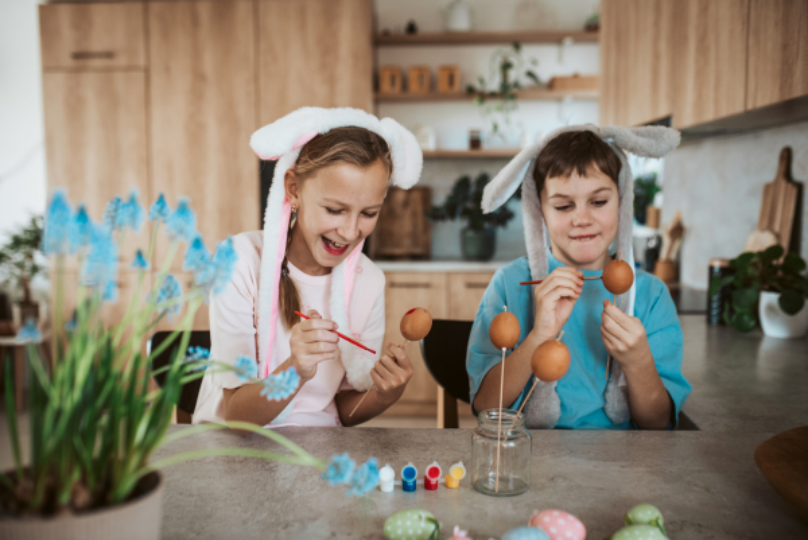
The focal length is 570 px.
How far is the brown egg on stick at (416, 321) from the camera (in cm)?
104.9
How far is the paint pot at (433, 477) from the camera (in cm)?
82.9
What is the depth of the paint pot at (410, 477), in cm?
82.1
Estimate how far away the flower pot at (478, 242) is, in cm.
370.5
